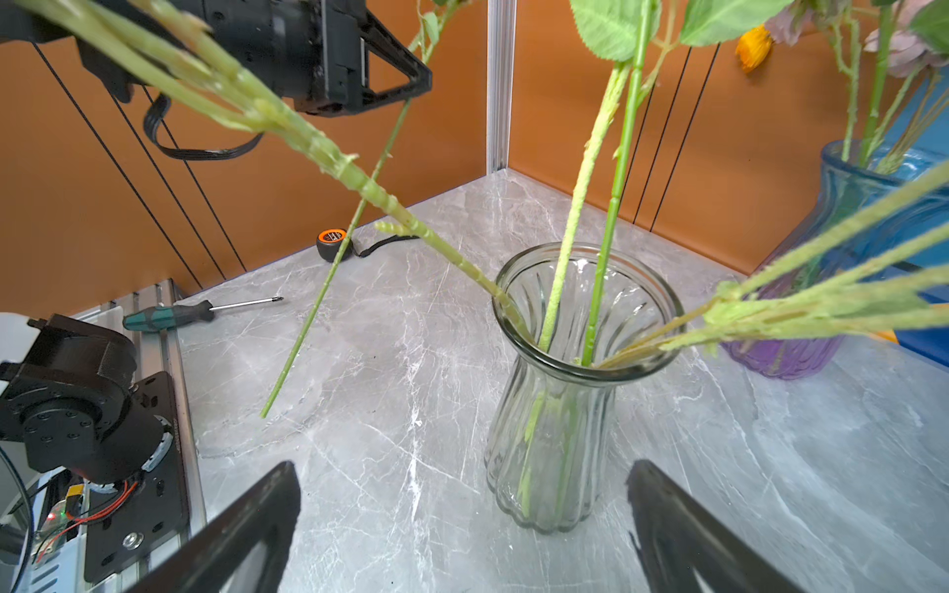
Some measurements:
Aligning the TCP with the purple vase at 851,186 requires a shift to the right.
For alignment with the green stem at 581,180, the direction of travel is right.
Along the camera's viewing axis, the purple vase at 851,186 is 27.8 cm out.
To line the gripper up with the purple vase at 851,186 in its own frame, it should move 32.9 cm right and 3.2 cm up.
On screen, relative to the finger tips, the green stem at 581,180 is higher.
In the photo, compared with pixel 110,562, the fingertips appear higher.
